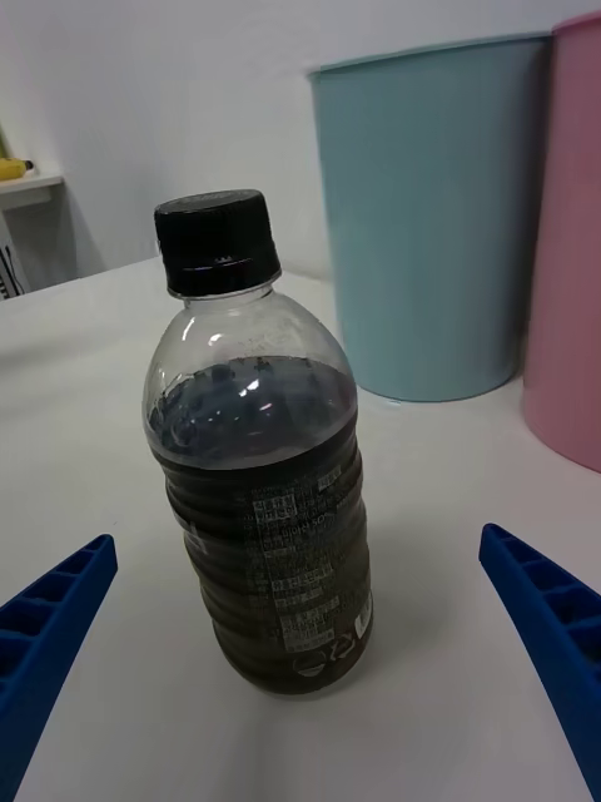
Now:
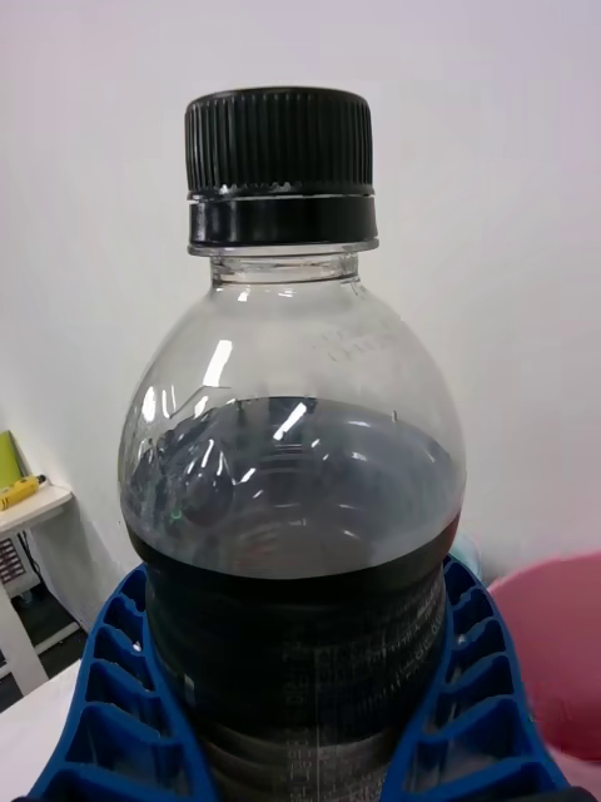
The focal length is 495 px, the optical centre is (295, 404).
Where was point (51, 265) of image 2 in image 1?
out of view
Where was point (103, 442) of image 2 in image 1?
[104, 79]
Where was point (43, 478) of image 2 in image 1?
[30, 164]
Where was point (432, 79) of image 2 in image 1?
out of view
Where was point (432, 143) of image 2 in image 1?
out of view
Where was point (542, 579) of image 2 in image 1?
out of view
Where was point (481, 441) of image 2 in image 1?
out of view
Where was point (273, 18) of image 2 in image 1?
out of view
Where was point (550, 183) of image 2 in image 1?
out of view
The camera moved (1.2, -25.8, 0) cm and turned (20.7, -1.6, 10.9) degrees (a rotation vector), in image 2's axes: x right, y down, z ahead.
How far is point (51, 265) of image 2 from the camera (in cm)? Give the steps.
Same point in image 1: out of view, so can't triangulate
Depth ≈ 91.6 cm
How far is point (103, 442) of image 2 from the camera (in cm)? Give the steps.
Same point in image 1: (104, 79)
Lens distortion: too large to triangulate
Depth ≈ 107.6 cm
